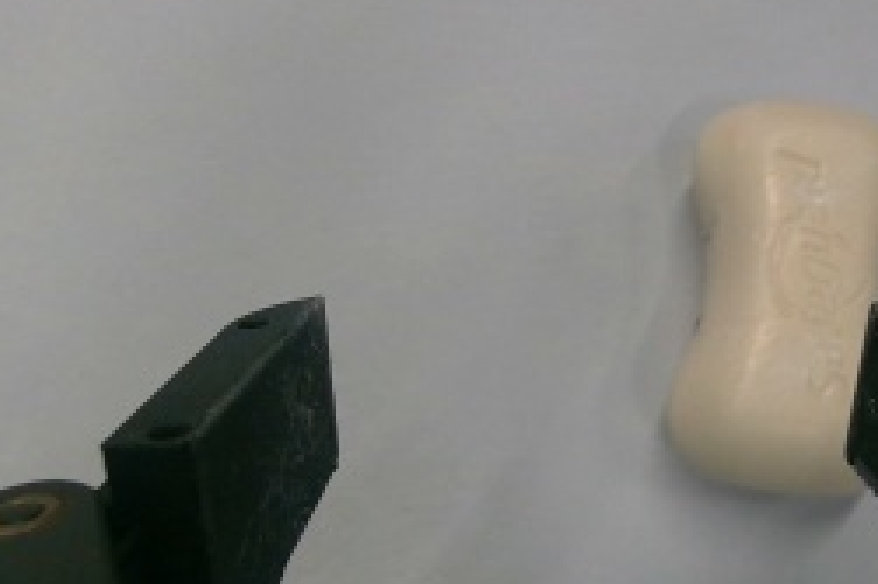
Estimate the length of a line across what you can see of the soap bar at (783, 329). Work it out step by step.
Actual size ≈ 8.9 cm
Opposite edges: (765, 491), (808, 105)
Size in pixels = √((808 - 765)² + (491 - 105)²) = 388 px
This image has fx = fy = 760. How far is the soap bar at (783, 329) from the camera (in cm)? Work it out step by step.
Depth = focal length · actual size / size in pixels = 760 · 8.9 / 388 = 17.4 cm
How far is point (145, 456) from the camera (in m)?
0.070
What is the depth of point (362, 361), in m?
0.191
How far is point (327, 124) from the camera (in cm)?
20.3
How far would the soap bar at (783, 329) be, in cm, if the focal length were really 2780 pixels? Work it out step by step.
Depth = focal length · actual size / size in pixels = 2780 · 8.9 / 388 = 63.8 cm
